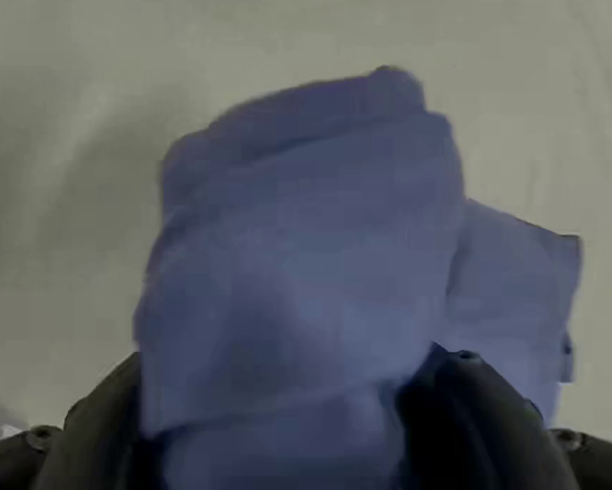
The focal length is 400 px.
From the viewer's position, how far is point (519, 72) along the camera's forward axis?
227 mm

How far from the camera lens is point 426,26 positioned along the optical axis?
20.3 centimetres

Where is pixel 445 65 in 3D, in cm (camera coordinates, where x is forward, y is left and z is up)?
(20.6, -8.2, 10.0)

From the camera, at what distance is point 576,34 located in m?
0.257

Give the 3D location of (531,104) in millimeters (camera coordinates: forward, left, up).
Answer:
(229, -152, 87)

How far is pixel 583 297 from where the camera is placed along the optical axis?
245 mm

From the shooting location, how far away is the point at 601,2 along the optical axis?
0.285m

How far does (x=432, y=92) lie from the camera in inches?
7.97

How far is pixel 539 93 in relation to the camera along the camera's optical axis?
9.15 inches

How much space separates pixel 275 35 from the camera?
0.190 metres

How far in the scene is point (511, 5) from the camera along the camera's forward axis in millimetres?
230
